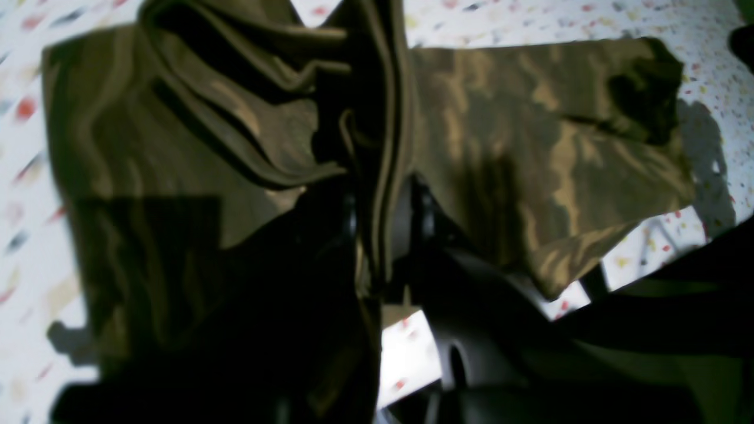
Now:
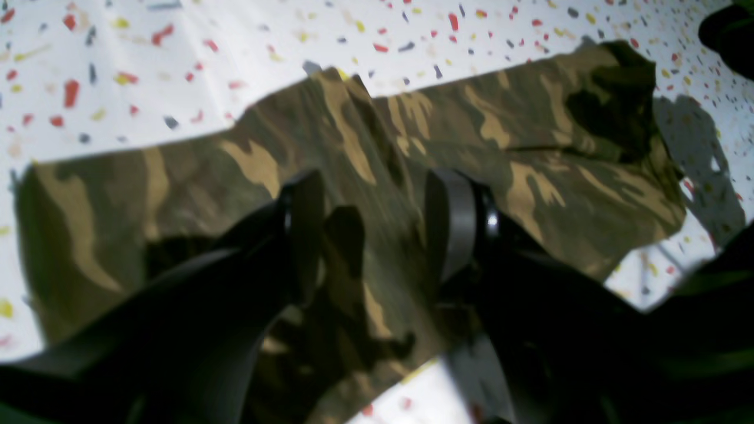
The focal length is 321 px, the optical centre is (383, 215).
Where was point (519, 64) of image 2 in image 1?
[567, 42]
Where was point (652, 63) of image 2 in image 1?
[681, 64]
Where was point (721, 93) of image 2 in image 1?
[729, 107]
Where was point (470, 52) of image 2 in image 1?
[525, 23]
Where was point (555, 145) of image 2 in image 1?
[594, 118]
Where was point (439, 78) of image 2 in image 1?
[496, 41]
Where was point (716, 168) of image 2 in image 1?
[716, 170]
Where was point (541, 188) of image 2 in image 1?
[584, 148]
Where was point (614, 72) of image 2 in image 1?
[651, 64]
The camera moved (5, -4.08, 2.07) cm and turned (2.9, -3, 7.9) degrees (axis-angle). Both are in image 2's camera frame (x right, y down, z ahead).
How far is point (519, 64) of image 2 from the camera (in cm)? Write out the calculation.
Match in image 1: (567, 42)
Lens distortion: small
With the camera's turn undone = (567, 42) rotated by (-2.9, 3, -7.9) degrees = (560, 33)
Shift in x = 560 − 519 = 41 px
Pixels from centre = 560 − 383 = 177 px
Depth = (focal length × move right − pixels from centre × move ahead) / shift = (321 × 5 − 177 × 2.07) / 41 = (1605 − 366.39) / 41 = 1238.61 / 41 = 30.2 cm
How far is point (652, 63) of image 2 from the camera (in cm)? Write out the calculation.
Match in image 1: (681, 64)
Lens distortion: small
With the camera's turn undone = (681, 64) rotated by (-2.9, 3, -7.9) degrees = (682, 35)
Shift in x = 682 − 652 = 30 px
Pixels from centre = 682 − 383 = 299 px
Depth = (focal length × move right − pixels from centre × move ahead) / shift = (321 × 5 − 299 × 2.07) / 30 = (1605 − 618.93) / 30 = 986.07 / 30 = 32.9 cm
